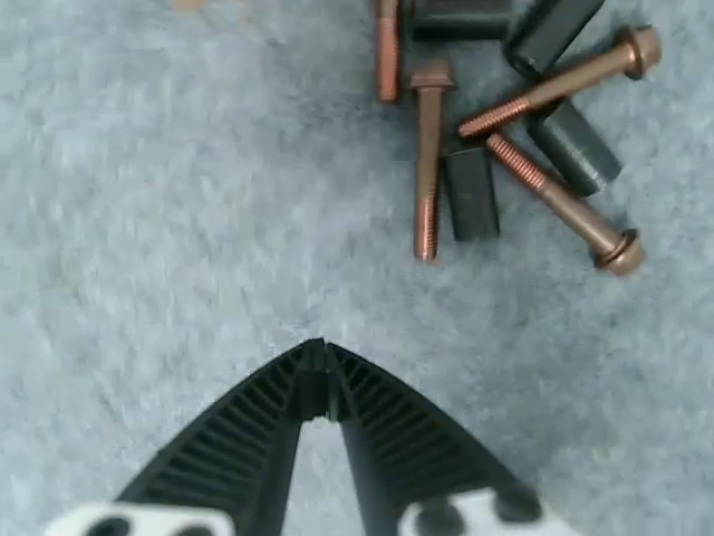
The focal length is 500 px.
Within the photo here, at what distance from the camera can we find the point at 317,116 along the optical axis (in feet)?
0.670

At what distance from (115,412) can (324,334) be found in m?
0.105

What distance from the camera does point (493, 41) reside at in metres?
0.195

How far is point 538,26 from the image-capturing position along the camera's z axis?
0.180m

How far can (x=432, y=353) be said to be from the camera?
219 mm

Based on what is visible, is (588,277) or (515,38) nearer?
(515,38)

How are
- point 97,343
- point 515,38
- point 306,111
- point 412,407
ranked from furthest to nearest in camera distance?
point 97,343, point 306,111, point 515,38, point 412,407

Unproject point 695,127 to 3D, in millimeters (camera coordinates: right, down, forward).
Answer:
(133, -55, 196)

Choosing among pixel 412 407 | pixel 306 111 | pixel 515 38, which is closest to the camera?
pixel 412 407

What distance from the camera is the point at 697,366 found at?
213 mm

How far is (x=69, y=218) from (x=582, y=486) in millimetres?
254

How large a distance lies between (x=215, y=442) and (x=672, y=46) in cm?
21.2

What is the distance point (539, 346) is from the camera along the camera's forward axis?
215 mm

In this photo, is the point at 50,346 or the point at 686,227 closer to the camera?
the point at 686,227

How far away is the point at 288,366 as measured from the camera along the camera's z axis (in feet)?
0.398

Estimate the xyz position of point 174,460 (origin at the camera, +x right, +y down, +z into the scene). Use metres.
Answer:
(-0.031, 0.033, 0.088)

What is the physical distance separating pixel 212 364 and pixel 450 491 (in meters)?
0.166

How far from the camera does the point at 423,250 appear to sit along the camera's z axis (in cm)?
20.4

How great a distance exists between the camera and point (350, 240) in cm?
21.2

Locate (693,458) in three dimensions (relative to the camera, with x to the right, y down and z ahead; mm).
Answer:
(148, 83, 220)

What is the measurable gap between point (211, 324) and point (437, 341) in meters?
0.100

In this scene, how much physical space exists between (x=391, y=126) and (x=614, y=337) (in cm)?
12.8
